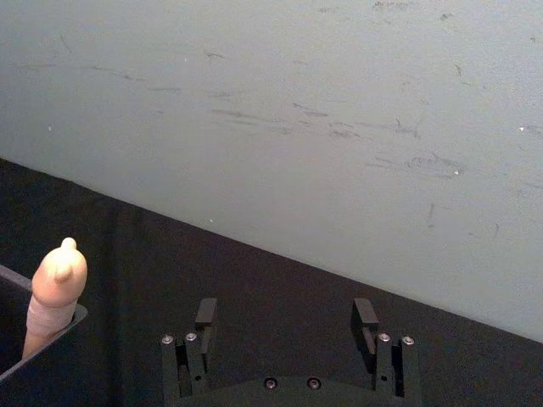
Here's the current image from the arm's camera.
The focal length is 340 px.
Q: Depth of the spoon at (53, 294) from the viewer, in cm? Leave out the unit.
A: 11.8
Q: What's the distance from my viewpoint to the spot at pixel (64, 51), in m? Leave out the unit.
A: 0.440
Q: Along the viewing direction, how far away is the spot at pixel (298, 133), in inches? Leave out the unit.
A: 14.4
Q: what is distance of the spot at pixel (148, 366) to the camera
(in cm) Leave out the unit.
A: 27.1
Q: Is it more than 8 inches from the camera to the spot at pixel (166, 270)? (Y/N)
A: Y
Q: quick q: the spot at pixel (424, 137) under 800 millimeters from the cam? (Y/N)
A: Y
